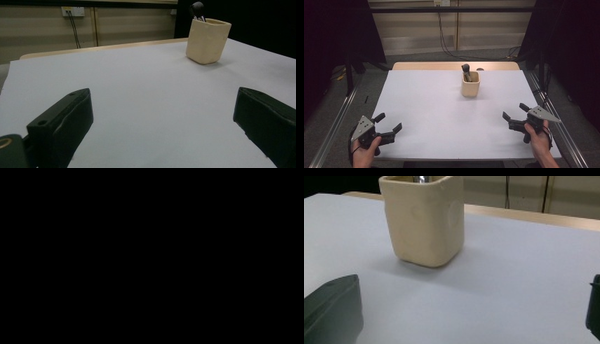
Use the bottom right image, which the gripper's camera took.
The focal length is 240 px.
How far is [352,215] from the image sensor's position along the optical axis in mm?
492

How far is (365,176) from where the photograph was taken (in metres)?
1.25

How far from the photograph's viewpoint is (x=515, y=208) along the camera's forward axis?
5.051ft

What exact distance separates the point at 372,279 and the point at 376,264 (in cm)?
3.3

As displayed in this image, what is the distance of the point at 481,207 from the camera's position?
54.8cm

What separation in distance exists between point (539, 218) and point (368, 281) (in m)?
0.34

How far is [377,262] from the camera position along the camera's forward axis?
331 mm

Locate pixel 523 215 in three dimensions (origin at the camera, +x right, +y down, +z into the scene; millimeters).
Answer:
(144, -90, 487)

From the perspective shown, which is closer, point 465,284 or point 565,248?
point 465,284

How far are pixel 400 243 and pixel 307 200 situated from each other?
43.7cm

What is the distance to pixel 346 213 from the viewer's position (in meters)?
0.50

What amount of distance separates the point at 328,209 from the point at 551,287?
48.8cm

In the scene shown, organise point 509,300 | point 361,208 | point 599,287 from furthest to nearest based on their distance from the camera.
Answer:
point 361,208 > point 509,300 > point 599,287

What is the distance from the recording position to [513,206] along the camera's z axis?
5.037ft

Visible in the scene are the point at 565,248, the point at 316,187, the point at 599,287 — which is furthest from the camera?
the point at 316,187

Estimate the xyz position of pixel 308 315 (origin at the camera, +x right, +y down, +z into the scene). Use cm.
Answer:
(-3.8, 1.5, 6.3)

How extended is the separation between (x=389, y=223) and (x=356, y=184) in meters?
1.06

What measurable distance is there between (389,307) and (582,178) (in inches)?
54.92

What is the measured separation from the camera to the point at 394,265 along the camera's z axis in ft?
1.05

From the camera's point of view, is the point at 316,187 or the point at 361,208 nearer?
the point at 361,208

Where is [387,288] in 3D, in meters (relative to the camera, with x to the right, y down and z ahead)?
(-0.075, 0.033, 0.280)

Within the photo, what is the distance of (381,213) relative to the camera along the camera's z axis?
1.608 feet

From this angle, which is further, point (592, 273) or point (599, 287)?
point (592, 273)
